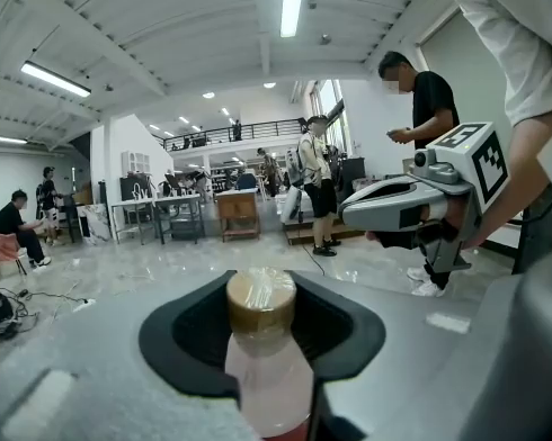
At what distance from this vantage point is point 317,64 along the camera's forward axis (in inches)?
82.38

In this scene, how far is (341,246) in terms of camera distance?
1.992 metres

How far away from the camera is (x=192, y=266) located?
1.734 metres

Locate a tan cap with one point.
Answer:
(261, 300)

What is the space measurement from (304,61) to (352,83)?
53.91 inches

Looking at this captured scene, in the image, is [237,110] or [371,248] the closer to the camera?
[371,248]

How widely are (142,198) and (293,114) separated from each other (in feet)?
14.028

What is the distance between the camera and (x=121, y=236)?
2.538m

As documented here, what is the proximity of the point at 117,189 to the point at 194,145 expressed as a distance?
2.372 m

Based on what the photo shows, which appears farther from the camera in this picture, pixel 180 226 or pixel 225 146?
pixel 225 146

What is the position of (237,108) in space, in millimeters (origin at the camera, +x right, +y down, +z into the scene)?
(-1004, -2994, 3840)

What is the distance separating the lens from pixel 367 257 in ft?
5.465

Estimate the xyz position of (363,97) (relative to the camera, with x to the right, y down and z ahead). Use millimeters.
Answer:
(1776, -2300, 2610)

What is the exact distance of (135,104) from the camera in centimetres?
203.2

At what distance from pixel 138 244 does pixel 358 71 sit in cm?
486.0

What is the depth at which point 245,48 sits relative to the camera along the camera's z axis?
158.1 centimetres

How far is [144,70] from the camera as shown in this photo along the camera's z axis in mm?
1401

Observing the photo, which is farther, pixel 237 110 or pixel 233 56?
pixel 237 110
